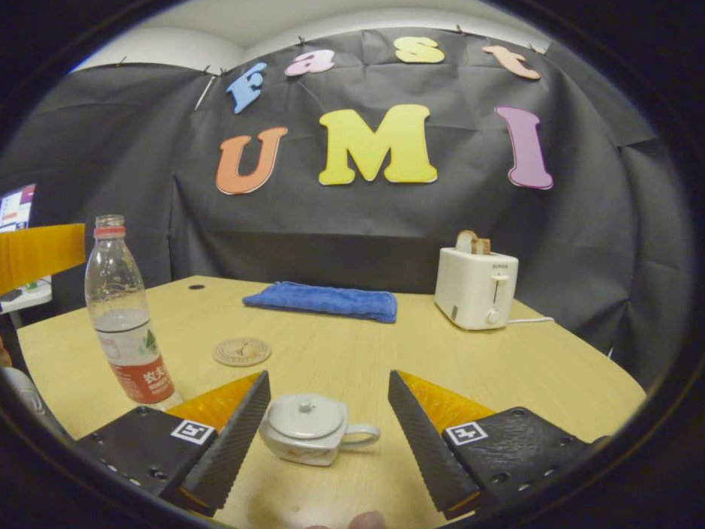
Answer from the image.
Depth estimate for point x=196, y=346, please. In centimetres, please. 30.5cm
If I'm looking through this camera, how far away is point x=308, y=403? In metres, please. 0.133m
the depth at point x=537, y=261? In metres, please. 0.538m
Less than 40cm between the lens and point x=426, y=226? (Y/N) N
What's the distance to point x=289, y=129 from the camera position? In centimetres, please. 72.0cm
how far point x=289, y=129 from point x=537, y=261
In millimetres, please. 950mm
